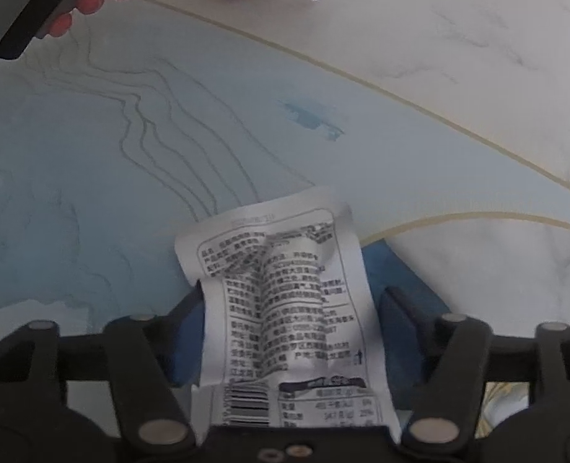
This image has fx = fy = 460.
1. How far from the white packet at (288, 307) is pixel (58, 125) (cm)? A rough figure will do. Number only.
17
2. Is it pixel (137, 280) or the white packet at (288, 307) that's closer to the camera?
white packet at (288, 307)
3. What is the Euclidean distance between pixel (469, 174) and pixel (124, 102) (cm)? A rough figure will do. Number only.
19
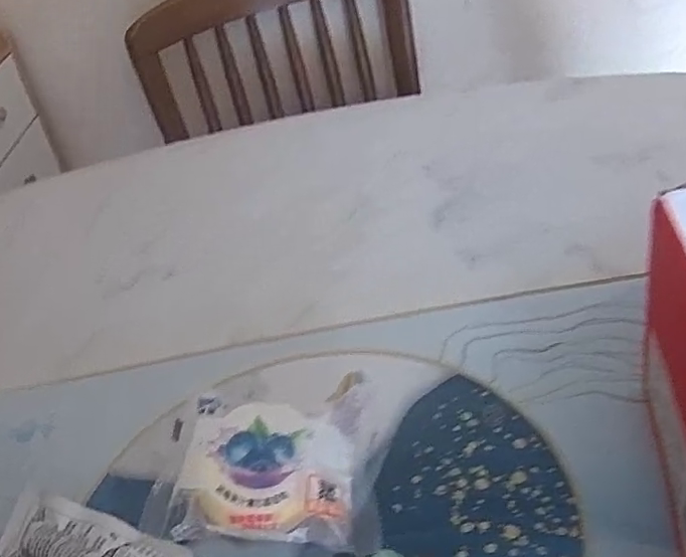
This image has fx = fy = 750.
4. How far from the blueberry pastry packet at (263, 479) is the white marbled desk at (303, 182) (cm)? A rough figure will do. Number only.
31
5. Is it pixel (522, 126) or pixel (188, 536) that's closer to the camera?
pixel (188, 536)
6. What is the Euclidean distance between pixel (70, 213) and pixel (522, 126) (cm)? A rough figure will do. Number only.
39
